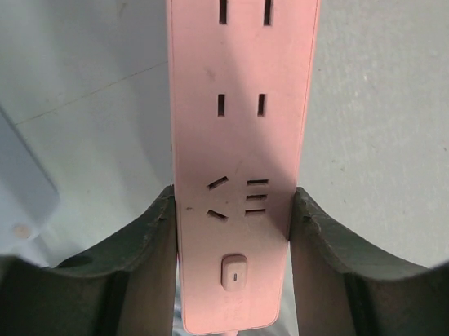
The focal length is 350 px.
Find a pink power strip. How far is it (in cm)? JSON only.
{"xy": [242, 2], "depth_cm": 9.6}
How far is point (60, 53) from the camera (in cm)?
15.7
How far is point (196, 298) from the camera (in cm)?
14.2
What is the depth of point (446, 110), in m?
0.186
